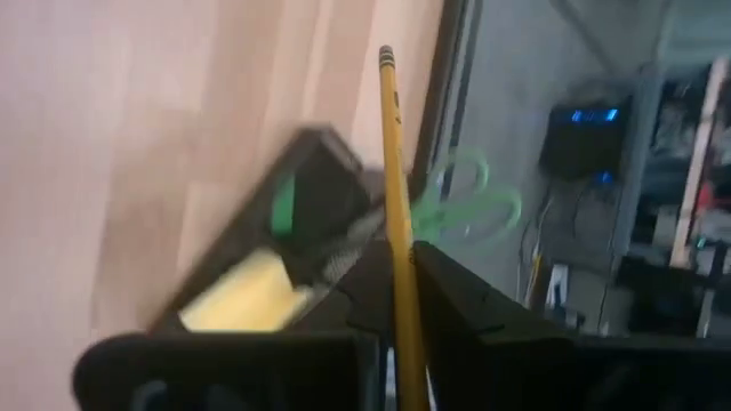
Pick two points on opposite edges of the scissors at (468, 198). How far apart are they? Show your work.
Real size ≈ 7.3 cm
Edge pixels: (421, 195), (521, 203)
Size in pixels = √((521 - 421)² + (203 - 195)²) = 100 px
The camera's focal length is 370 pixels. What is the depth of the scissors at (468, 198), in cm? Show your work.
Depth = focal length × real size / size in pixels = 370 × 7.3 / 100 = 27.0 cm
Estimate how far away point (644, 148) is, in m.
2.320
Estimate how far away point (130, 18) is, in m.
0.229
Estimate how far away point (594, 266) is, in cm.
280.5
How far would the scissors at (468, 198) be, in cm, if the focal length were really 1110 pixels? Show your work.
Depth = focal length × real size / size in pixels = 1110 × 7.3 / 100 = 81.0 cm
